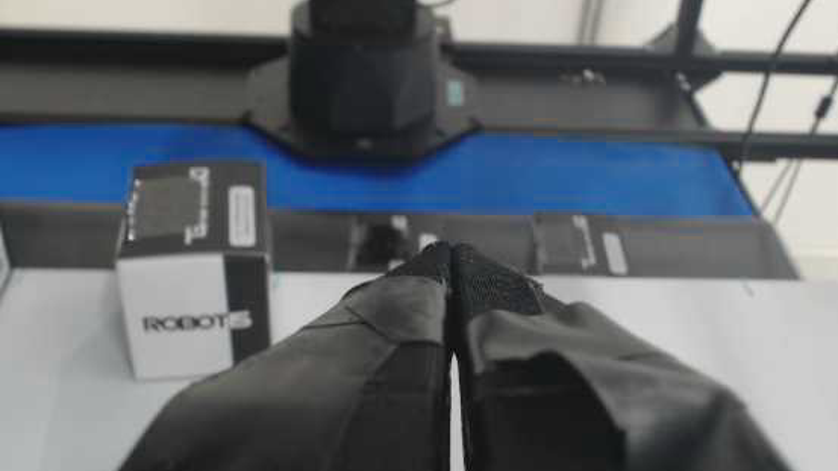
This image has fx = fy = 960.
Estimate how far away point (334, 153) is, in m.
0.802
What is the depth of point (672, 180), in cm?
82.8
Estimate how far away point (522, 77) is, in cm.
98.8
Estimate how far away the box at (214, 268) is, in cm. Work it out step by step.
Real span ≈ 5.1 cm
Edge pixels: (117, 273), (270, 266)
Span in the image = √((270 − 117)² + (273 − 266)²) = 153 px
Depth = focal length × real span ÷ span in the image = 960 × 5.1 ÷ 153 = 32.0 cm
